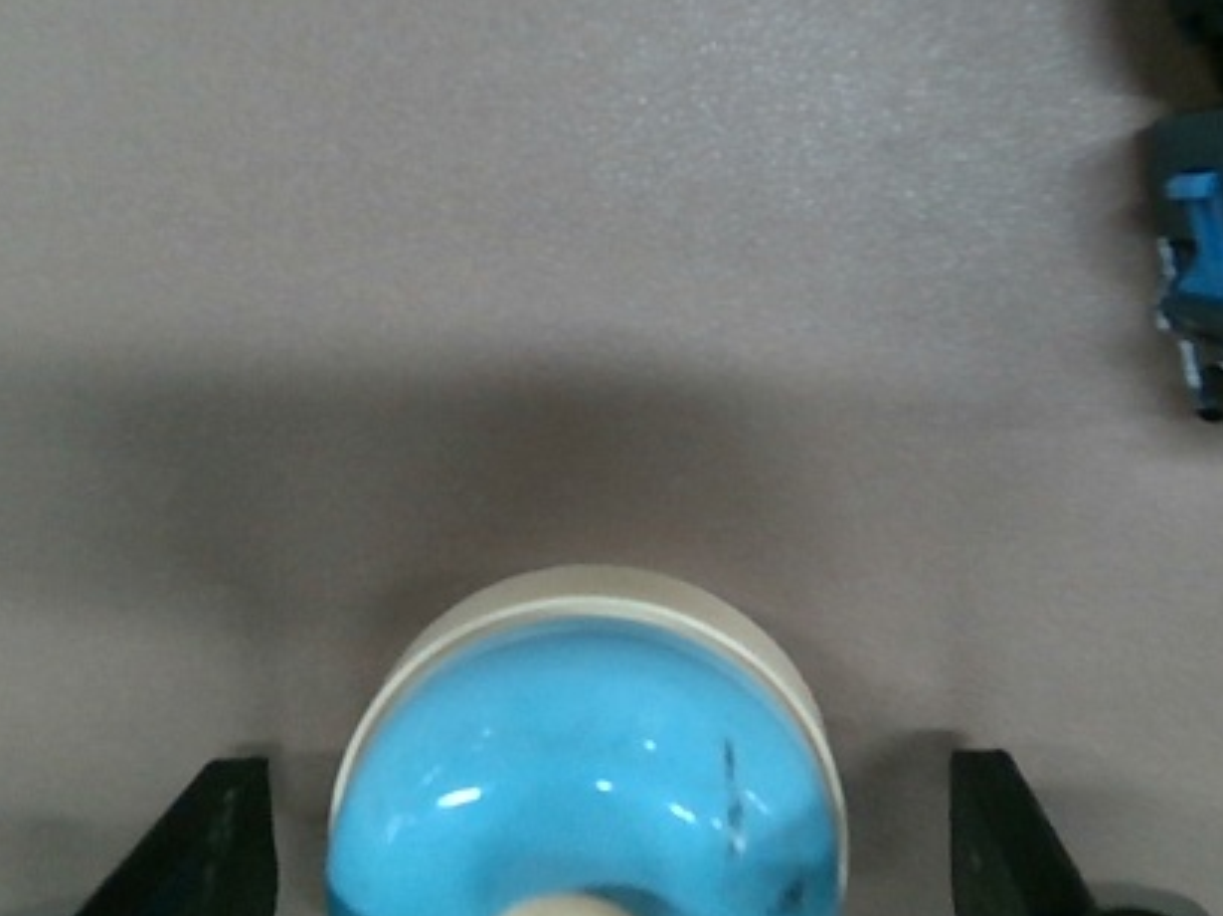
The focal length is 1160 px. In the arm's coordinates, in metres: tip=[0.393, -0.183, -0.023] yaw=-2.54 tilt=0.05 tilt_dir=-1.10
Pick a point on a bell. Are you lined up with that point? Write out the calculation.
Bell: at (592, 801)
Spot straight below the gripper: (610, 777)
Error right in the image ≈ 0.000 m
Error up in the image ≈ 0.018 m, ignoring height (the point only appears below the landing spot because of the viewpoint)
Image right, in the arm's axes = (cos(yaw), sin(yaw)) = (cos(-2.54), sin(-2.54)) = (-0.824, -0.566)
Image up, in the arm's axes = (-sin(yaw), cos(yaw)) = (0.566, -0.824)
Move = error right · image right + error up · image up = 0.000 · (-0.824, -0.566) + 0.018 · (0.566, -0.824) = (0.010, -0.015) m
Target = tip + move = (0.393, -0.183) + (0.010, -0.015) = (0.403, -0.198) m
Distance to move = √(0.010² + (-0.015)²) = 0.018 m
Lined up (within 0.02 m)? 0.018 < 0.02, so yes
